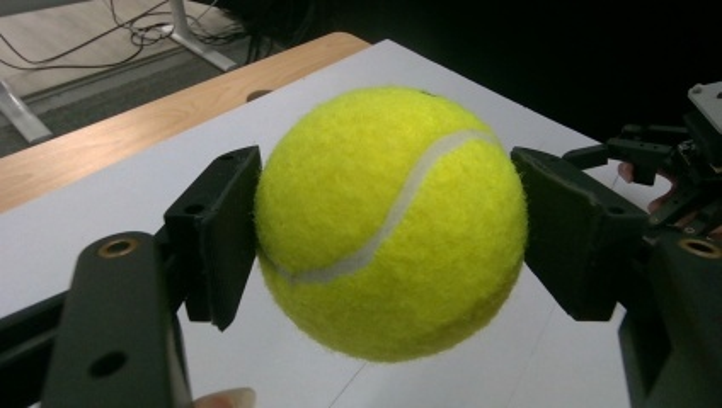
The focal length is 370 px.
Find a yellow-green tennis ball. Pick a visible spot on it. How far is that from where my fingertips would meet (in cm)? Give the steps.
Where the fingertips would meet: at (377, 188), depth ≈ 10.8 cm
Yellow-green tennis ball: at (392, 206), depth ≈ 7.4 cm
Forward = object depth - fingertip depth = 7.4 - 10.8 = -3.4 cm
Right of the fingertips ≈ 0.2 cm
Down from the fingertips ≈ 0.5 cm
Straight-line distance = √(forward² + right² + down²) = √((-3.4)² + 0.2² + 0.5²) = 3.4 cm
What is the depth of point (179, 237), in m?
0.075
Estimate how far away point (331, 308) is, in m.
0.082
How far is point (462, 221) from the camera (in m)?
0.075
